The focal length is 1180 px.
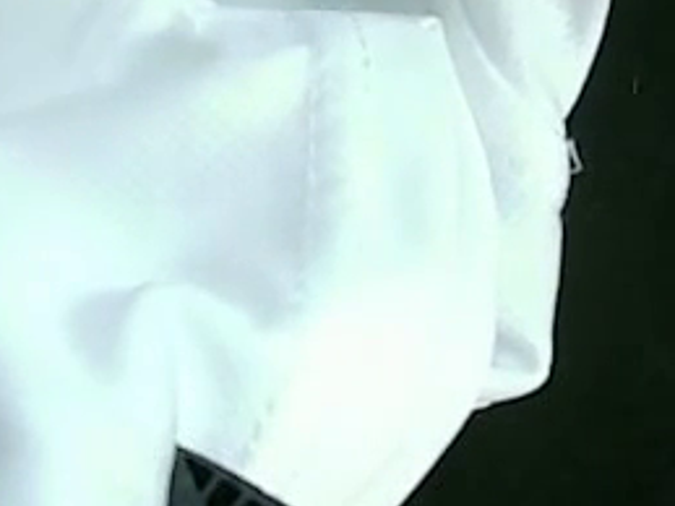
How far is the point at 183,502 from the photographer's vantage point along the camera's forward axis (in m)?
0.12

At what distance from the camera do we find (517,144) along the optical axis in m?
0.18

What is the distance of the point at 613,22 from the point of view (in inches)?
7.56

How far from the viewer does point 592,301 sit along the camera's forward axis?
0.679 feet

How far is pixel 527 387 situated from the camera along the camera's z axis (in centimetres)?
20.1
